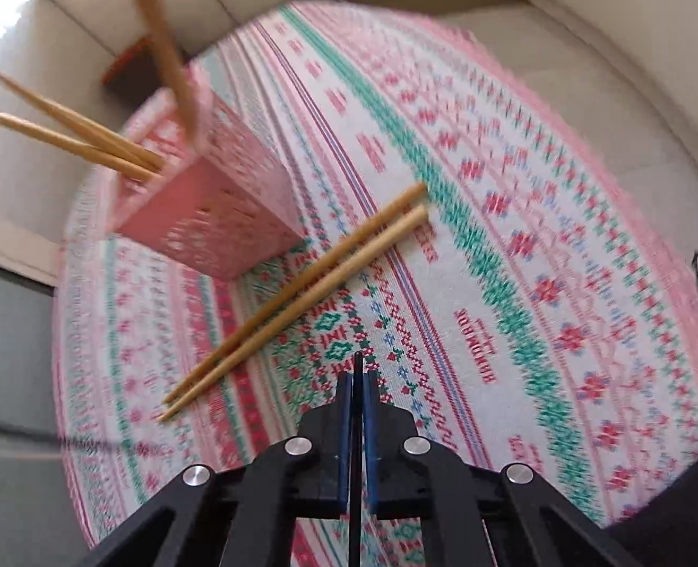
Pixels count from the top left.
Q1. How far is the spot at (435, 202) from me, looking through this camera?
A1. 19.2 cm

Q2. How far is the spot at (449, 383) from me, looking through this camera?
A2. 16.0 cm

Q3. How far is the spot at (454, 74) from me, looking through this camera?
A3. 22.0 cm

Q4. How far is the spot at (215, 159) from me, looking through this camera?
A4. 12.7 cm

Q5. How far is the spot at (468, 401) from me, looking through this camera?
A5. 15.3 cm

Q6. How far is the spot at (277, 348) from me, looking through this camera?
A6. 19.9 cm

